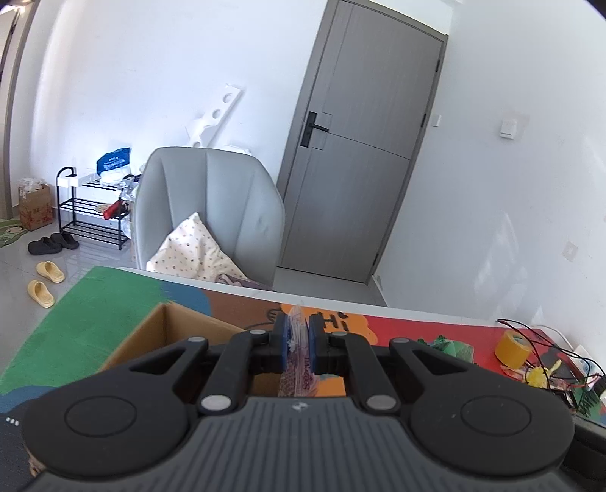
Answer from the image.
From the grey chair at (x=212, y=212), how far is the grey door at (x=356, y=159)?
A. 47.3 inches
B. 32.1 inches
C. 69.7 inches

A

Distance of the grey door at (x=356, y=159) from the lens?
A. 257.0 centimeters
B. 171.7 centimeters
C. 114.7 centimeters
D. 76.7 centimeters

B

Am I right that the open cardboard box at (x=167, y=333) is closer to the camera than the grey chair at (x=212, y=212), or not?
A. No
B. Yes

B

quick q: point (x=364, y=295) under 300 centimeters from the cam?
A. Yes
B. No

A

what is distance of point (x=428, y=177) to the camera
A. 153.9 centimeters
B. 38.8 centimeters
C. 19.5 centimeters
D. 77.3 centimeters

A

